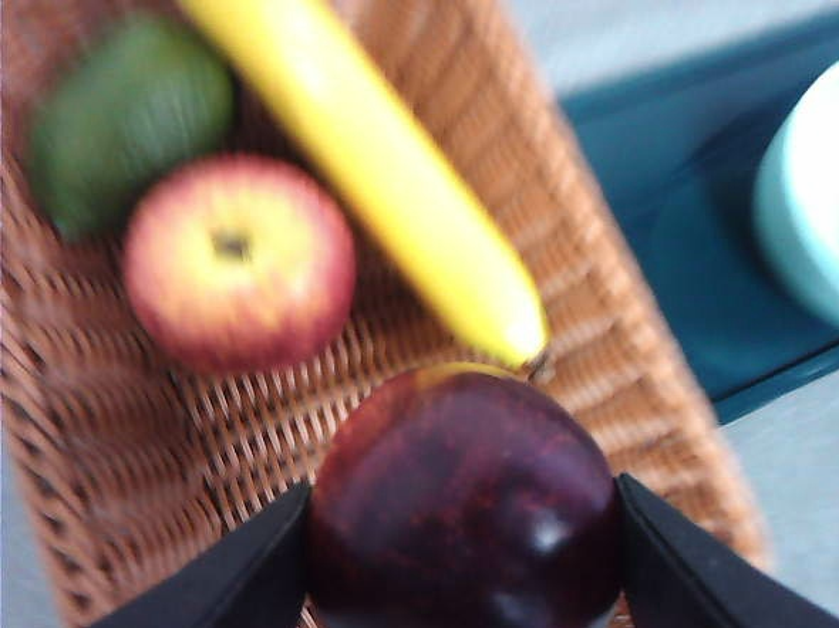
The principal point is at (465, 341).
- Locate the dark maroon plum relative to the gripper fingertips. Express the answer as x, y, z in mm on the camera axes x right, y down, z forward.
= -1, -3, -31
